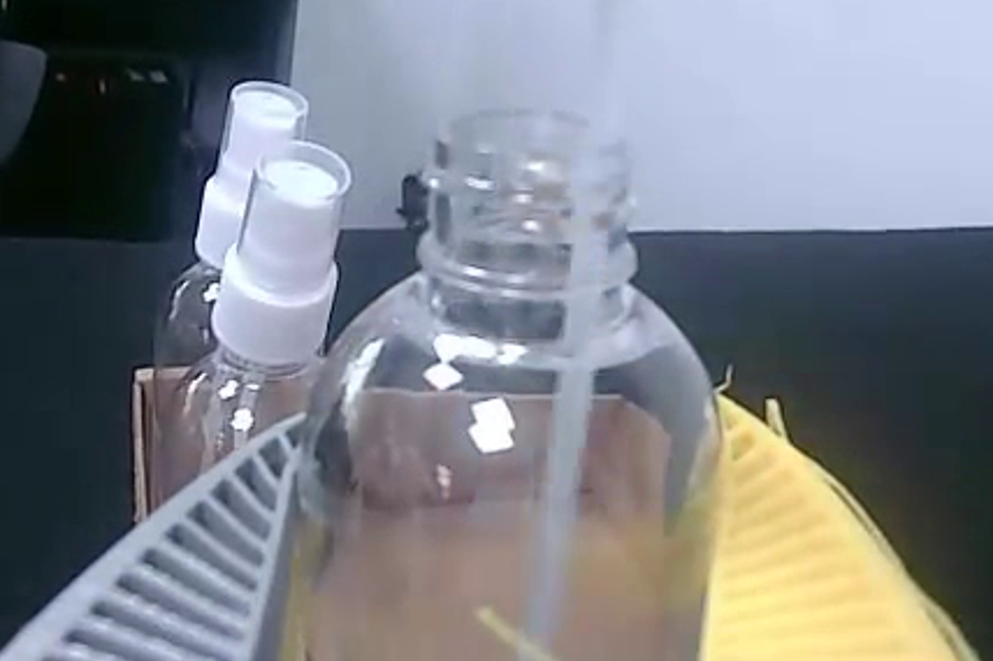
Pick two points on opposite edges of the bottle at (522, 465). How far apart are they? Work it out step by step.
Actual size ≈ 4.1 cm
Opposite edges: (305, 465), (715, 465)
Apparent size = 715 − 305 = 410 px
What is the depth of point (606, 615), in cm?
9.5
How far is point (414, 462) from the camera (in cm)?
9.8
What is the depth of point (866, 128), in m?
1.019
